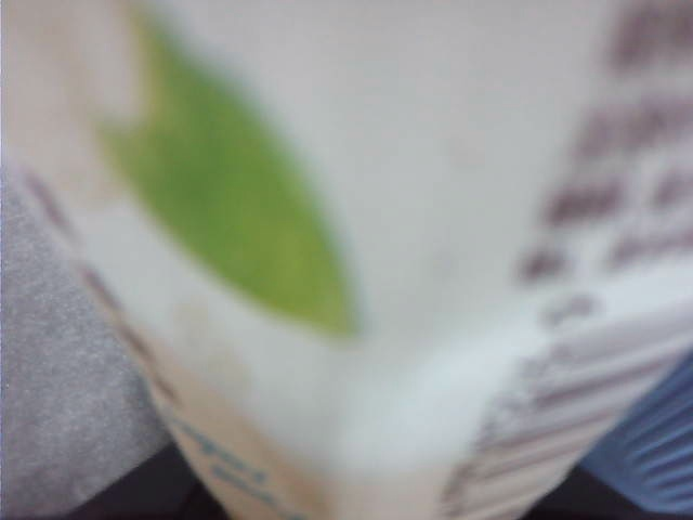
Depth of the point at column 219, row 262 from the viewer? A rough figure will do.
Approx. 6 centimetres
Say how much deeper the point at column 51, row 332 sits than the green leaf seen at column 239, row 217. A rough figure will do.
Approx. 13 centimetres
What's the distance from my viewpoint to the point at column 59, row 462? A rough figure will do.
Approx. 16 centimetres
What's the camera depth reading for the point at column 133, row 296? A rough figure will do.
Approx. 6 centimetres
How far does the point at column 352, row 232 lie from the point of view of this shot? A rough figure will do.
Approx. 5 centimetres
